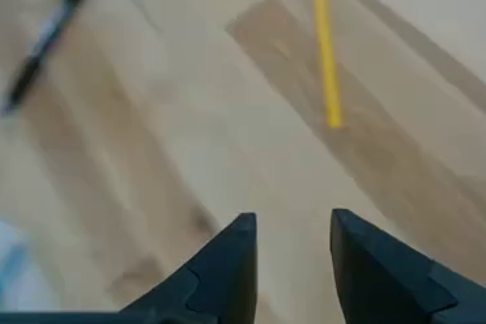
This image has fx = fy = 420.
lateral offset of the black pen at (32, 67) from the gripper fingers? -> Left by 7.6 in.
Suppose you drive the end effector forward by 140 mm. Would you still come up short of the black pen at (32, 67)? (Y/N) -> Y.
